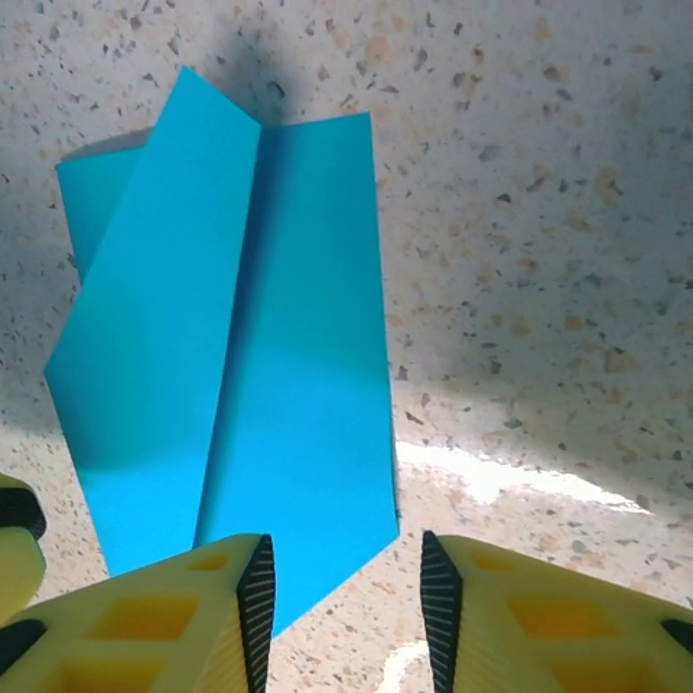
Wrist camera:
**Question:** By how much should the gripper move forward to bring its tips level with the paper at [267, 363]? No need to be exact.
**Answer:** 2 inches.

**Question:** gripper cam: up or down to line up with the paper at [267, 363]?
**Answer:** Up.

